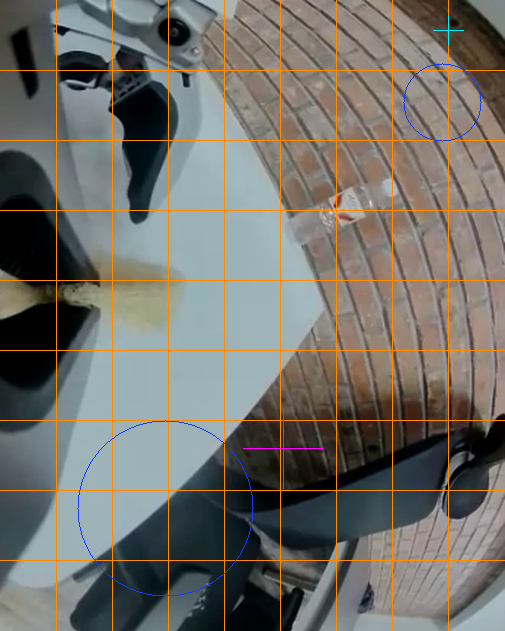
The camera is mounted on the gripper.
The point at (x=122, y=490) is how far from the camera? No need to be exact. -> 4 inches
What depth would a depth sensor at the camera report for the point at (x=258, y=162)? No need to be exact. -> 18 inches
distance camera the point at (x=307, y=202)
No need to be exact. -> 19 inches
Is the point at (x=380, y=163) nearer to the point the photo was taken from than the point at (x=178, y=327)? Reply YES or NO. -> NO
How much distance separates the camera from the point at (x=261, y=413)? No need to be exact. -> 29 inches
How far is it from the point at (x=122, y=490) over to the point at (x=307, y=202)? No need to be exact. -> 22 inches
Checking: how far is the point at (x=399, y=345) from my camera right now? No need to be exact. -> 19 inches
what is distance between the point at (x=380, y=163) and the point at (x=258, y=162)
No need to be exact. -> 11 inches
